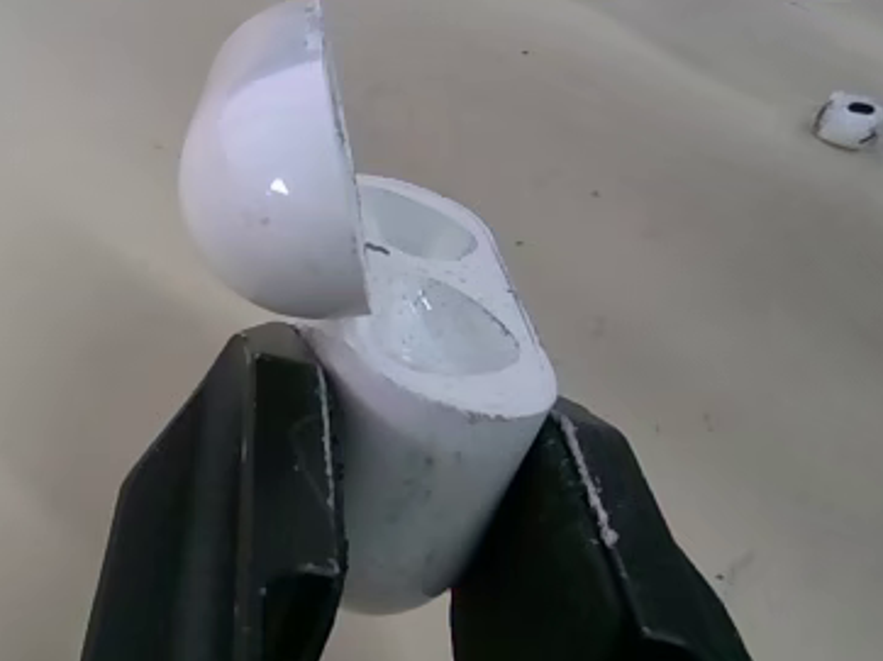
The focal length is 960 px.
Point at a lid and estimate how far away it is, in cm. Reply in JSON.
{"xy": [269, 196], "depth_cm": 6.5}
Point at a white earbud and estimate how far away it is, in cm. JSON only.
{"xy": [850, 120], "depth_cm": 25.3}
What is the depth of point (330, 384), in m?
0.076
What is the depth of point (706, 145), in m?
0.239
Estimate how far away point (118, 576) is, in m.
0.064
